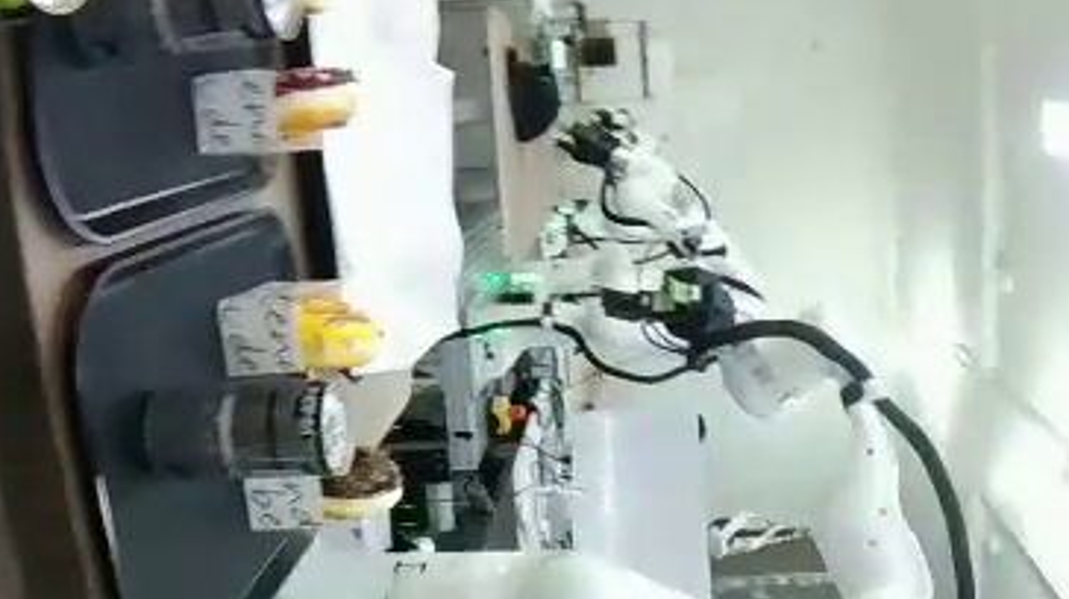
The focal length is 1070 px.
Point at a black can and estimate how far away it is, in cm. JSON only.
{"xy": [248, 427], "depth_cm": 53.7}
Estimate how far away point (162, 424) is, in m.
0.54
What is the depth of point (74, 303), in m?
0.50
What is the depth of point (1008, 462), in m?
3.28
